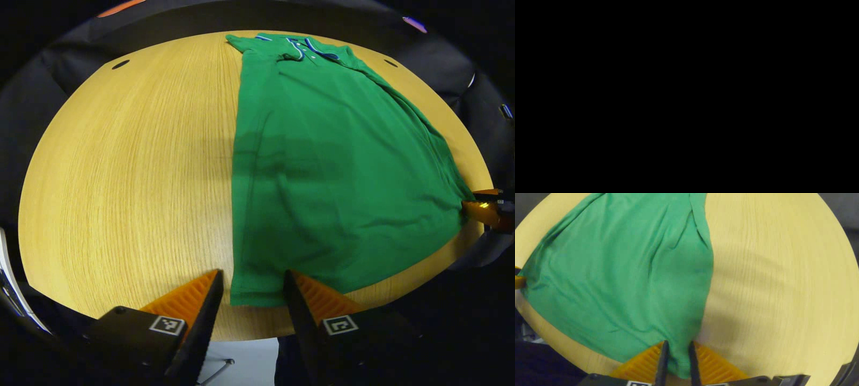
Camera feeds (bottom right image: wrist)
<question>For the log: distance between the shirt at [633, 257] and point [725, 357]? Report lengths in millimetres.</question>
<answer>170 millimetres</answer>
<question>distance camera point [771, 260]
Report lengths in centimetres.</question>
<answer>17.4 centimetres</answer>
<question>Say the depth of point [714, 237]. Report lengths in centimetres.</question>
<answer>18.7 centimetres</answer>
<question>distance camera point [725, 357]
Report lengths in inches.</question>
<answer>5.4 inches</answer>
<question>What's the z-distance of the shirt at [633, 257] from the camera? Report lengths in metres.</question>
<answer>0.176 metres</answer>
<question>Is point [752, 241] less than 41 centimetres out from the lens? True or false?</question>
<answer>true</answer>
